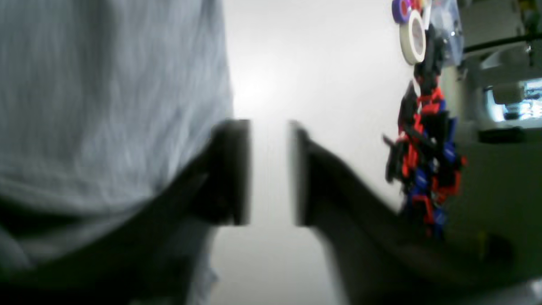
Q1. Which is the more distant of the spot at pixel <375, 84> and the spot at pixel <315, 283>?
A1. Farther: the spot at pixel <375, 84>

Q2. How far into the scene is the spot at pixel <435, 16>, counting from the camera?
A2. I'd say 65.3 centimeters.

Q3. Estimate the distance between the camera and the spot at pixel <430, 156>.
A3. 56.1 centimeters.

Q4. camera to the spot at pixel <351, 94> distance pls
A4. Roughly 40.5 centimeters.

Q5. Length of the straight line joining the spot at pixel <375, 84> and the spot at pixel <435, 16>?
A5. Estimated: 38.0 centimeters.

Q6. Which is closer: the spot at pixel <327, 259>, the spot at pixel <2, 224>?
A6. It's the spot at pixel <2, 224>.

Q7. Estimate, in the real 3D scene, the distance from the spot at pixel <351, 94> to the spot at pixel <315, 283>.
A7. Best guess: 28.9 centimeters.

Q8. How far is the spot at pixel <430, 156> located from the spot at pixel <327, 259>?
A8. It comes to 38.4 centimeters.

